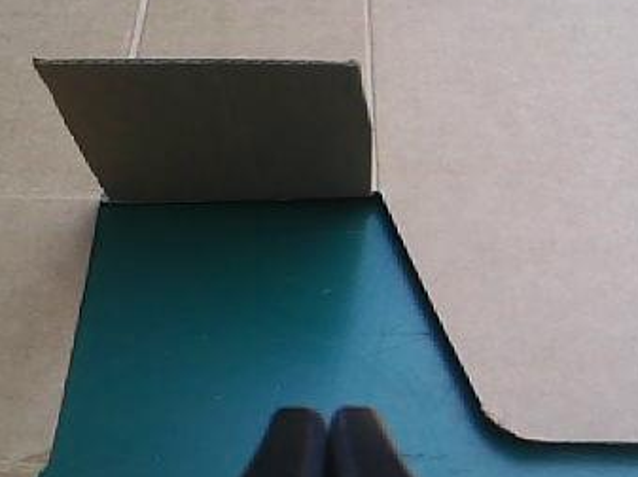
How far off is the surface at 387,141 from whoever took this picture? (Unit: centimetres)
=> The camera is 34.9 cm from the surface at 387,141.
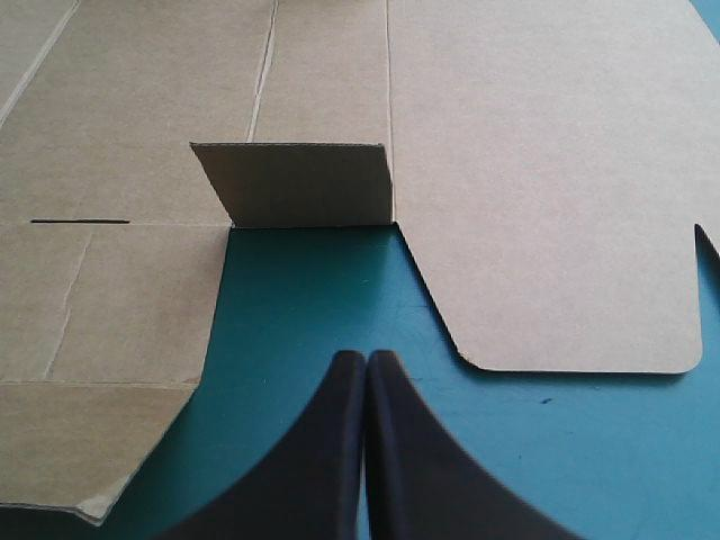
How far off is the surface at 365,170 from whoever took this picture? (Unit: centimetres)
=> The camera is 27.9 cm from the surface at 365,170.
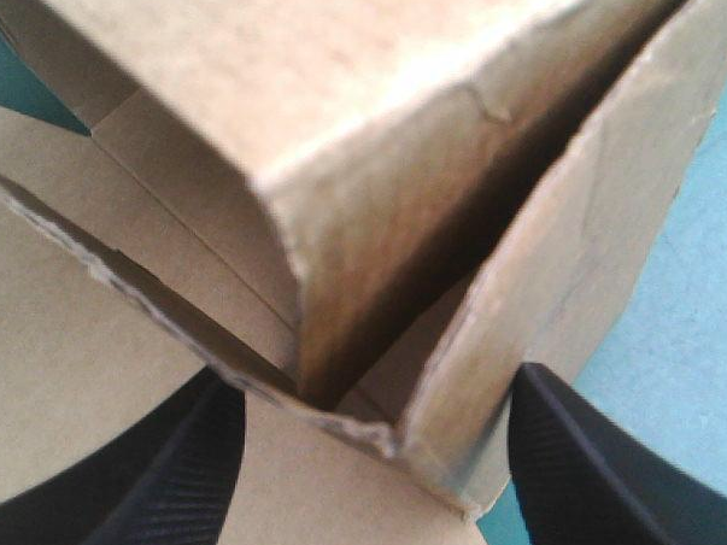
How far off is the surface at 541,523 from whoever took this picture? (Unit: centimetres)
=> The camera is 10.5 cm from the surface at 541,523.
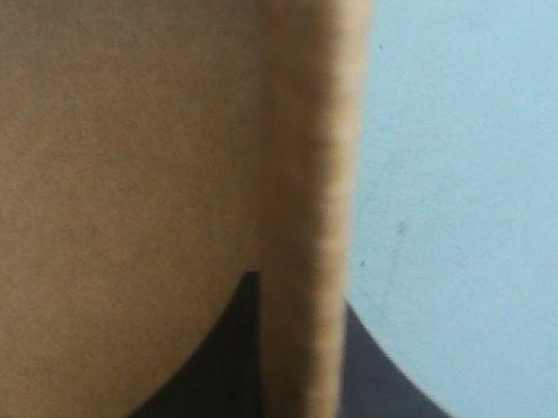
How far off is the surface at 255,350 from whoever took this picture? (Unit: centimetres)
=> The camera is 9.1 cm from the surface at 255,350.
